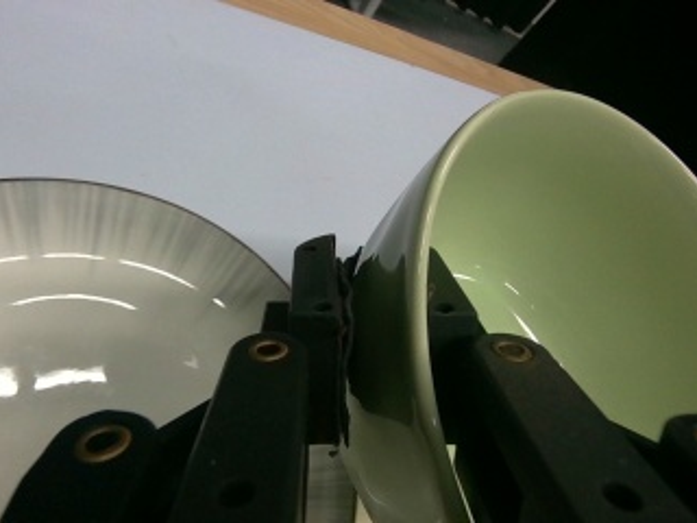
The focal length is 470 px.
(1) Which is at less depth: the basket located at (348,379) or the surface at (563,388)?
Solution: not in the image
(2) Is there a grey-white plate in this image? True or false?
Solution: true
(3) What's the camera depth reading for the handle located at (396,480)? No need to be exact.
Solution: not in the image
